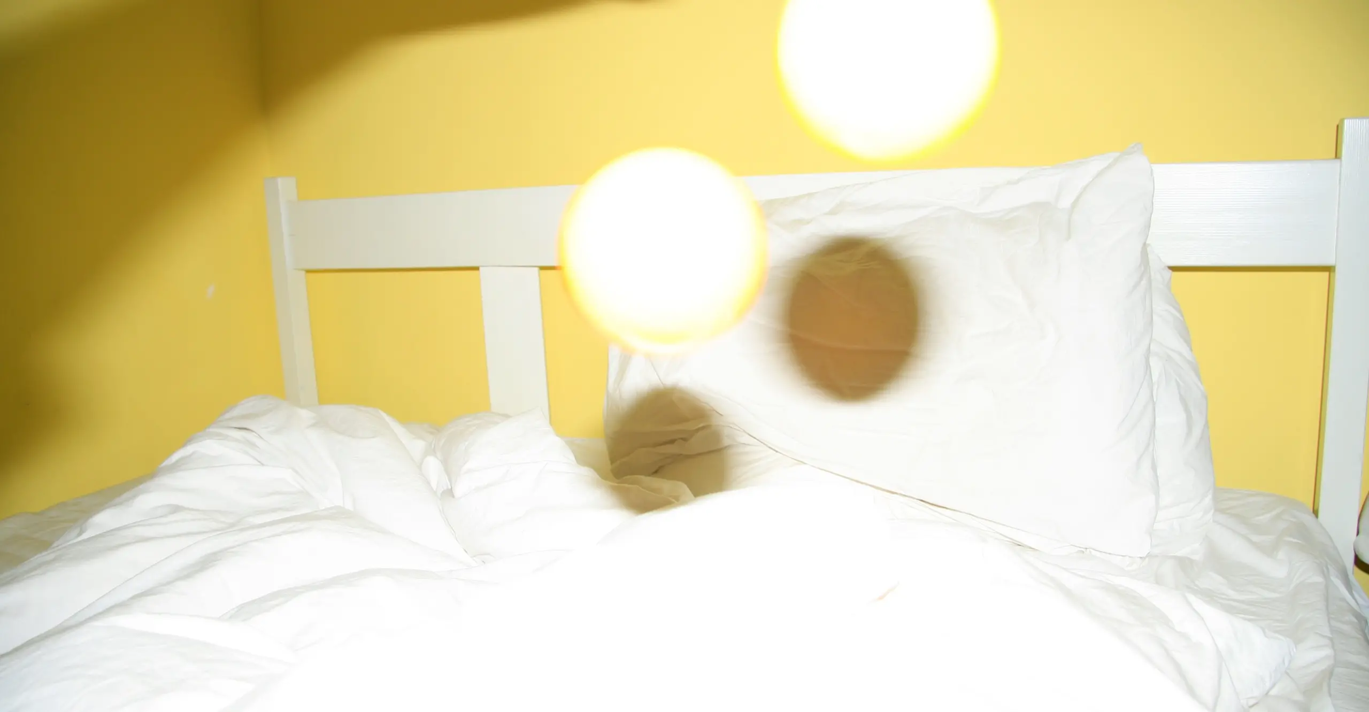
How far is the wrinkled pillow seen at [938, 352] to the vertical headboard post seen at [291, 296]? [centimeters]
103.2 cm

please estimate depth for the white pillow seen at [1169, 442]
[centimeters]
87.3 cm

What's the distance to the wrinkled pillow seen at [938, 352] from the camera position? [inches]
33.5 in

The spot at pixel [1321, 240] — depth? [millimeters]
970 mm

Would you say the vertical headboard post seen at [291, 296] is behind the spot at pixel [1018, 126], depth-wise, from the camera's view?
yep

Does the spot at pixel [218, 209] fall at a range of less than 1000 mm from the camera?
nope

